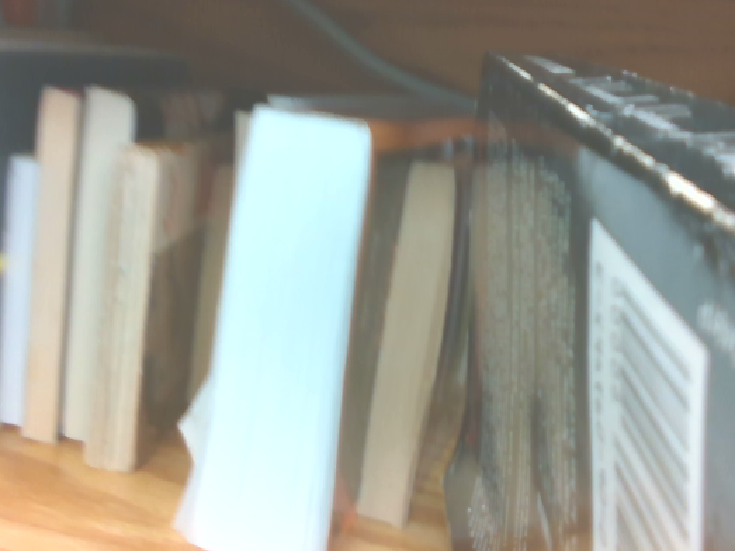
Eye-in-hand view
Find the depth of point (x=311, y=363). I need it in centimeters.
24.1 cm.
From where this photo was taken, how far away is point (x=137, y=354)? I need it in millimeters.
The camera is 293 mm from point (x=137, y=354).
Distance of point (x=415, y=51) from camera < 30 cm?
No
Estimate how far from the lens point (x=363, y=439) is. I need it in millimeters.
I'd say 282 mm.
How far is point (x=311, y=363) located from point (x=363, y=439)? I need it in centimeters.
It's about 5.2 cm.
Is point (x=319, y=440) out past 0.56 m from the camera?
No
